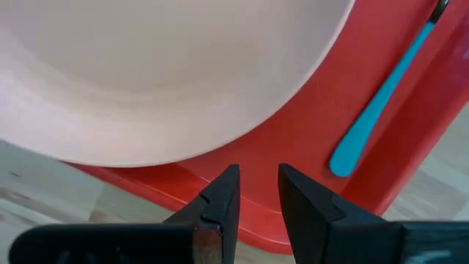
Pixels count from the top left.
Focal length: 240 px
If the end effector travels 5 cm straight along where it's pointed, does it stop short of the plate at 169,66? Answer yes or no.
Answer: yes
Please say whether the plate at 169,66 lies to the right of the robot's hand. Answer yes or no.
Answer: no
